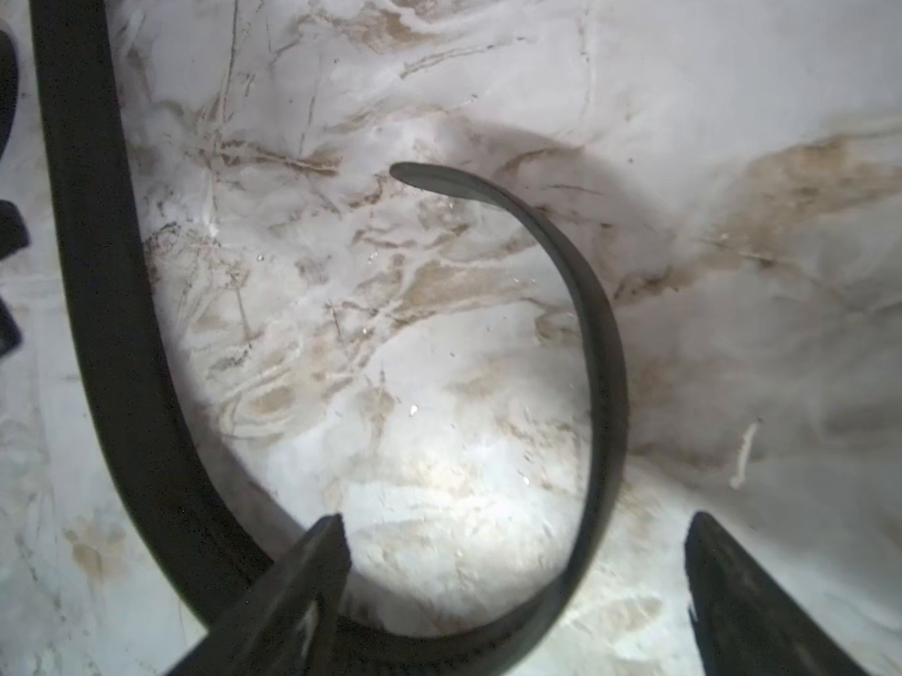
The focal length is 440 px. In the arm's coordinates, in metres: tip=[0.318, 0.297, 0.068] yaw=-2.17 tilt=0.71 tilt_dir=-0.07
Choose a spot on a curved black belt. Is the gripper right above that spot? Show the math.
Curved black belt: at (205, 549)
Going straight down, the gripper lands at: (580, 480)
Offset right in the picture ≈ -0.161 m
Offset up in the picture ≈ -0.041 m
Picture right, in the arm's axes = (cos(yaw), sin(yaw)) = (cos(-2.17), sin(-2.17)) = (-0.564, -0.826)
Picture up, in the arm's axes = (-sin(yaw), cos(yaw)) = (0.826, -0.564)
Move = offset right × picture right + offset up × picture up = -0.161 × (-0.564, -0.826) + (-0.041) × (0.826, -0.564) = (0.057, 0.156) m
Target = tip + move = (0.318, 0.297) + (0.057, 0.156) = (0.375, 0.453) m
Length of the move = √(0.057² + 0.156²) = 0.166 m
Lined up (within 0.02 m)? 0.166 ≥ 0.02, so no
